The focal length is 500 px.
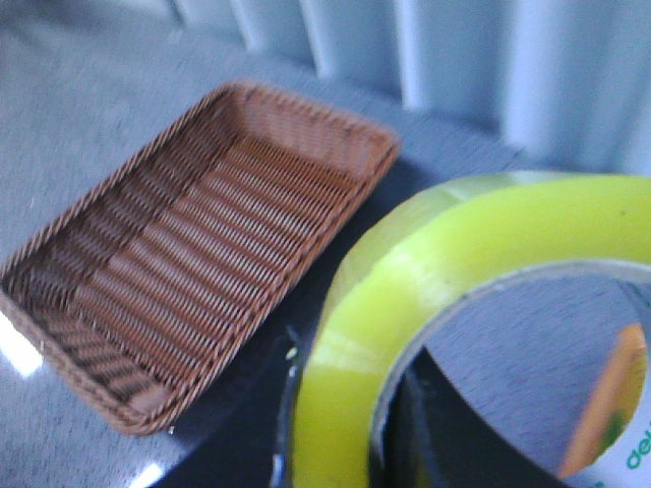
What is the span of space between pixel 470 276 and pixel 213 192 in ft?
1.65

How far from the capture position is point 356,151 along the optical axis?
511 mm

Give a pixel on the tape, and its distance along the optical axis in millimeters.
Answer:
[458,245], 77 millimeters

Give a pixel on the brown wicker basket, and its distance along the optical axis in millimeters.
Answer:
(204, 255), 499 millimeters

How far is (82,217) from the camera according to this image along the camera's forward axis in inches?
19.60

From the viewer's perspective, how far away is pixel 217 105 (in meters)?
0.58

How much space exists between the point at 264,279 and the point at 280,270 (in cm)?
1.6

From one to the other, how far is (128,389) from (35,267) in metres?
0.17

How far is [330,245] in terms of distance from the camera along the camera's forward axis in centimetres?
49.1

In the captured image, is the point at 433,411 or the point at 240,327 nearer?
the point at 433,411

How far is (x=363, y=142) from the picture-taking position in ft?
1.64

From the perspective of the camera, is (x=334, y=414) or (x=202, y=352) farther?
(x=202, y=352)

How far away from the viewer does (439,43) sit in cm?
49.6

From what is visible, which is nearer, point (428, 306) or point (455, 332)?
point (428, 306)

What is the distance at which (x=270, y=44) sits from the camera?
0.68 m

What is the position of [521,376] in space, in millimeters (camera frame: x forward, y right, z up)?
(386, 148, -110)

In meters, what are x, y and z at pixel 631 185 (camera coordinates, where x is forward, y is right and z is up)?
(0.075, 0.045, 0.007)

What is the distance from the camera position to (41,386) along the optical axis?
0.45 meters

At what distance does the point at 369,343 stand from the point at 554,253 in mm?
31
